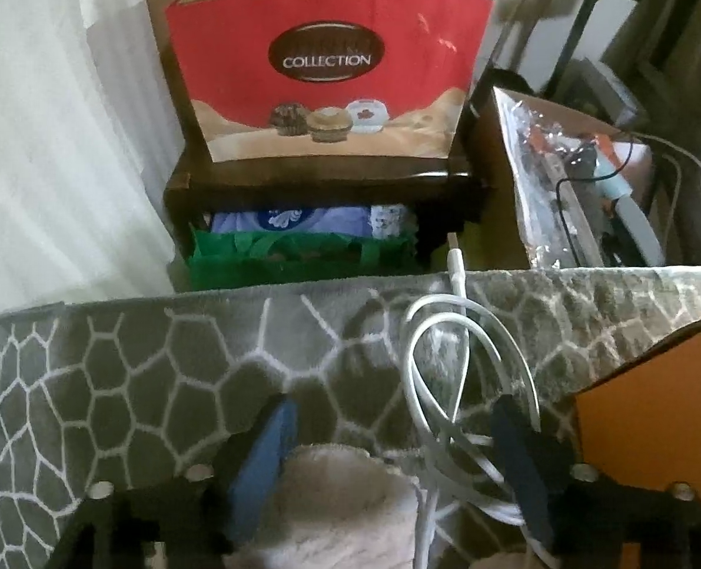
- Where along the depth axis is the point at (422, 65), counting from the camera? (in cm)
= 34.1
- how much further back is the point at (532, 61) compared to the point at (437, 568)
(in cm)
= 59.2
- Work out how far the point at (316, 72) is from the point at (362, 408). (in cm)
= 35.0
